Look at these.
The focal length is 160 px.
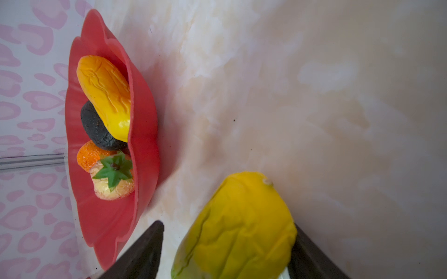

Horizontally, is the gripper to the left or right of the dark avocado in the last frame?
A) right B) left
A

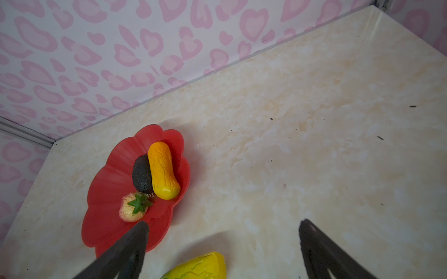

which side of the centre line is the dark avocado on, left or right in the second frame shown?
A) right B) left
B

